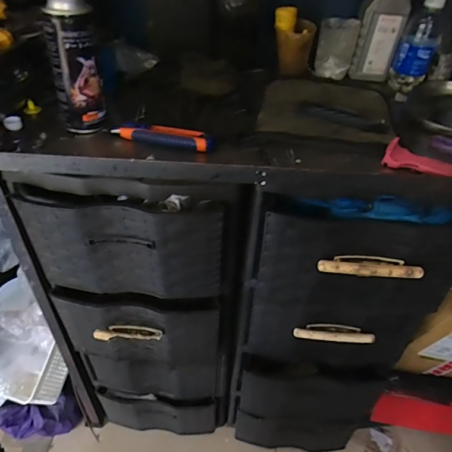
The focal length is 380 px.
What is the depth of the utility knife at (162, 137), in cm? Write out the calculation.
Edges: (111, 129), (214, 143)
Actual size parallel to the image plane ≈ 14.7 cm
Apparent size = √((214 - 111)² + (143 - 129)²) = 104 px
Depth = focal length × actual size / apparent size = 380 × 14.7 / 104 = 53.7 cm
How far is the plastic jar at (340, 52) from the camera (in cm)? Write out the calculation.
Edges: (342, 18), (330, 78)
Actual size parallel to the image plane ≈ 11.7 cm
Apparent size = √((342 - 330)² + (78 - 18)²) = 61 px
Depth = focal length × actual size / apparent size = 380 × 11.7 / 61 = 72.9 cm
